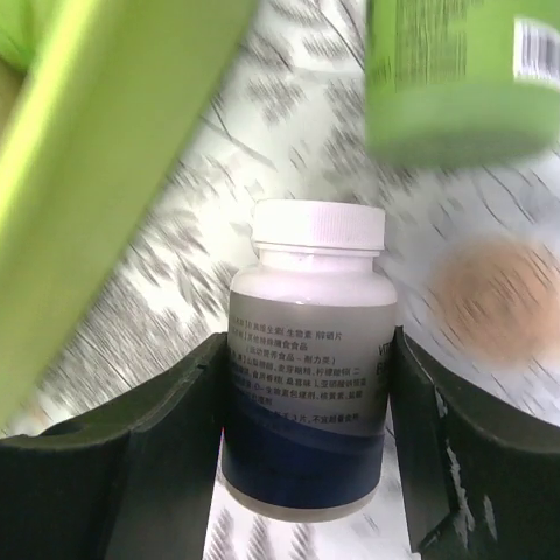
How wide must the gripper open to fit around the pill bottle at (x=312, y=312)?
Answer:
Somewhere near 0.043 meters.
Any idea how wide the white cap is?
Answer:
Somewhere near 0.012 meters.
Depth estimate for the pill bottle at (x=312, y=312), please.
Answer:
The depth is 0.116 meters.
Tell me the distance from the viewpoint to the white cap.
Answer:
The depth is 0.118 meters.
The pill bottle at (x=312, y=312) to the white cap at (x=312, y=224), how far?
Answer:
Estimated: 0.022 meters.
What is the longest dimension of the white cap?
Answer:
I'd put the white cap at 0.036 meters.
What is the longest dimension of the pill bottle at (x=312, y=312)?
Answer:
About 0.085 meters, I think.
